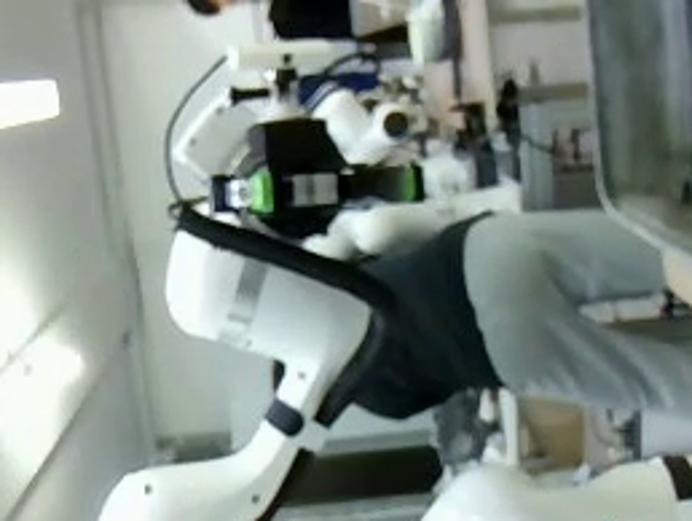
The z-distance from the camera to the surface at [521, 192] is 2.3 m.
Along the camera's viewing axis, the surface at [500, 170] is 2.4 m out.
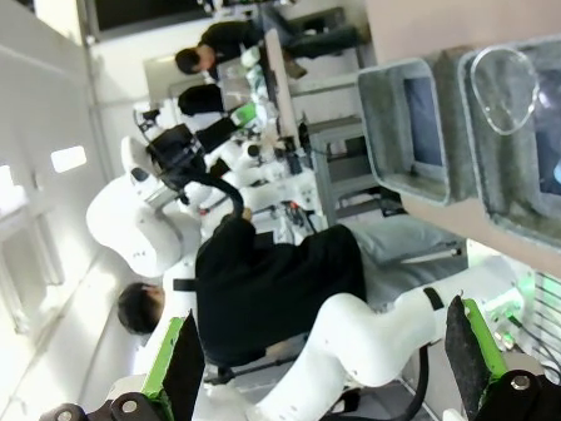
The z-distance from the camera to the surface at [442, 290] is 0.9 m.
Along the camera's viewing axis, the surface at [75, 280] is 3.9 m out.
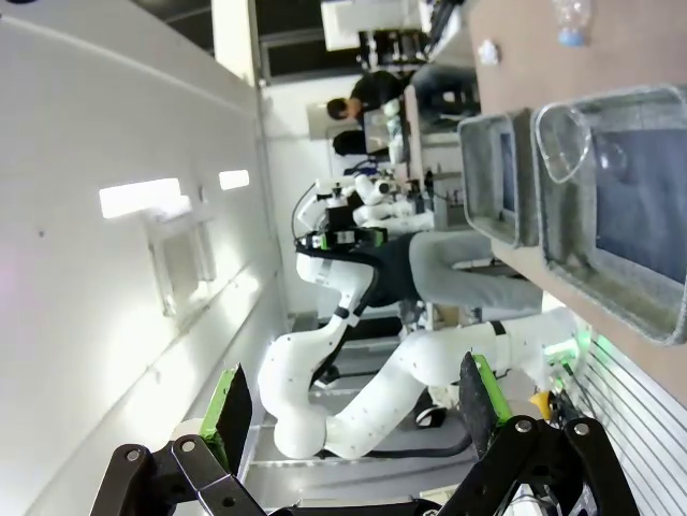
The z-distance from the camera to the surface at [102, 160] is 2.1 m.
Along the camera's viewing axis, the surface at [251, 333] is 4.7 m out.
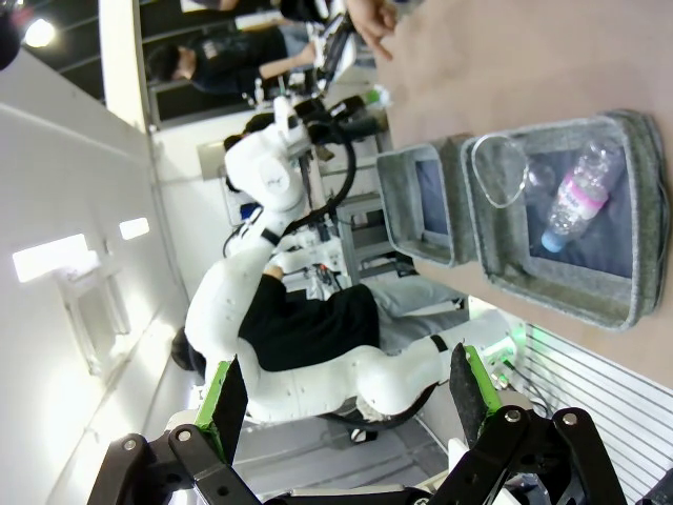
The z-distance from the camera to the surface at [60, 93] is 2.6 m.
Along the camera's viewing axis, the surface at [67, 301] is 2.3 m out.
